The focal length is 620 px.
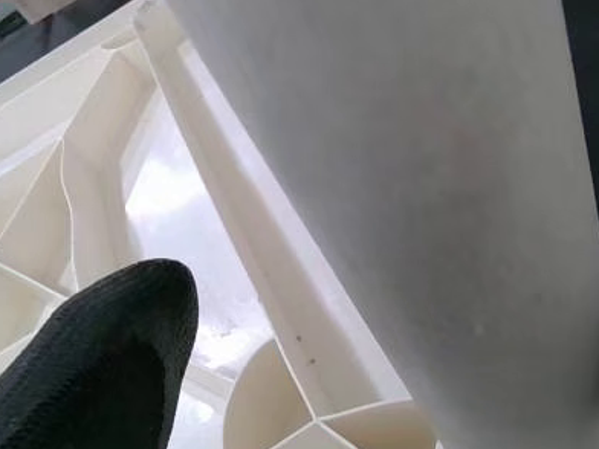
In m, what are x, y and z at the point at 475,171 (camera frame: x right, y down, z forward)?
(0.018, -0.005, 0.062)

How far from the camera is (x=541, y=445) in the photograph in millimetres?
86

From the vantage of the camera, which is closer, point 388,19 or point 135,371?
point 388,19

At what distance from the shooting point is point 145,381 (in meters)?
0.080

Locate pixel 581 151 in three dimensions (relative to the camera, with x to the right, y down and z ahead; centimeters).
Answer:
(3.3, -0.9, 7.0)

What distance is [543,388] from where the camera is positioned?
76 millimetres

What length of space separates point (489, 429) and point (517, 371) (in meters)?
0.013

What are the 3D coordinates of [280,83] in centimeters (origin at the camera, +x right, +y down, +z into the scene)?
(-0.2, -1.4, 6.0)

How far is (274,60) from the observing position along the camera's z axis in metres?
0.059

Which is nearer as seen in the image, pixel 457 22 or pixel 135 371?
pixel 457 22

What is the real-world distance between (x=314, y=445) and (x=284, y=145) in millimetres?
92

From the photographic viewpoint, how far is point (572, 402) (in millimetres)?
81

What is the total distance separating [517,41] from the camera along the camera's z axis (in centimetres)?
5.8

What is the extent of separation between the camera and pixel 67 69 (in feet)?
1.356

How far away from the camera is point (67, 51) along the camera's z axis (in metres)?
0.425

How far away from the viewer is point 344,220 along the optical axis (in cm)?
6.9

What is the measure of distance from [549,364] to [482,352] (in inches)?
0.40

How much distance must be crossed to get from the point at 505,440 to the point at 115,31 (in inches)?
15.47

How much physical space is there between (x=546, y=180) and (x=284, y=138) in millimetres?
29

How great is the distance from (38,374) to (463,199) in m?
0.049
